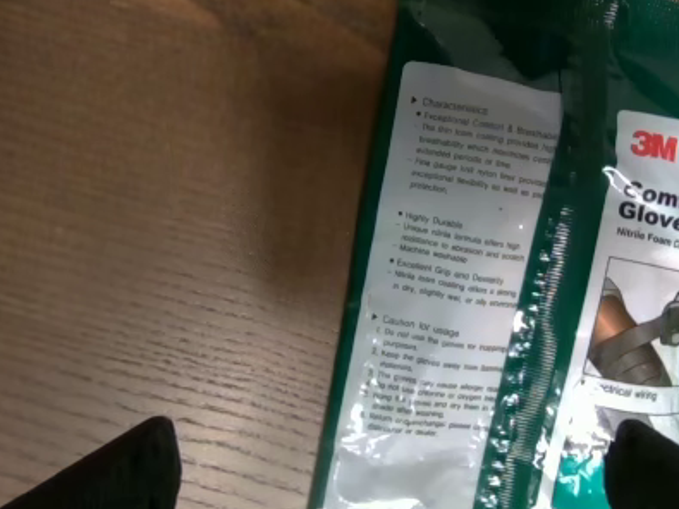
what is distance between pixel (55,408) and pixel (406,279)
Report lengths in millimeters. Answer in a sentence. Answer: Pixel (406,279) lies at a distance from pixel (55,408) of about 121 mm.
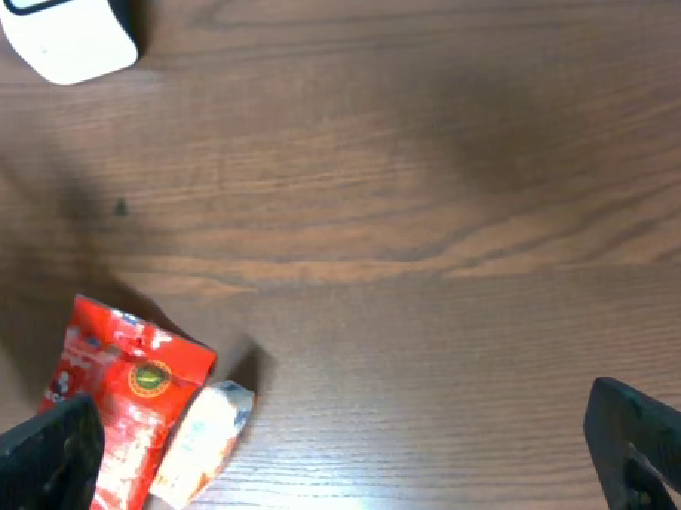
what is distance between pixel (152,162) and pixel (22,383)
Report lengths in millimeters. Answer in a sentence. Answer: Pixel (22,383) lies at a distance from pixel (152,162) of about 206 mm.
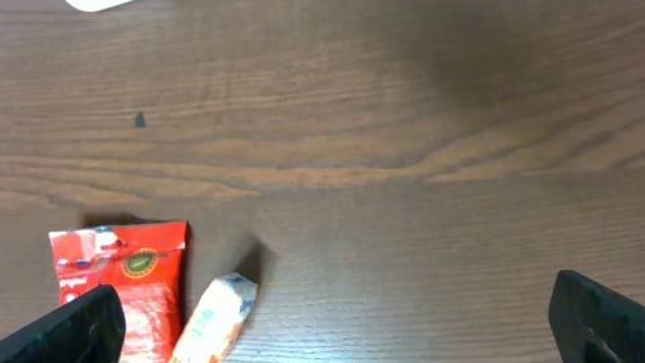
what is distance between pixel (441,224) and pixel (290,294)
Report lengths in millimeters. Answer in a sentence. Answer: Pixel (290,294) lies at a distance from pixel (441,224) of about 134 mm.
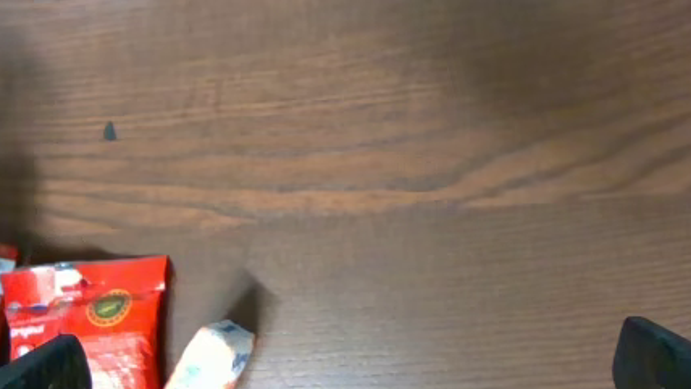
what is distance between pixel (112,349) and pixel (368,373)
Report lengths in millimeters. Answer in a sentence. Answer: Pixel (368,373) lies at a distance from pixel (112,349) of about 164 mm.
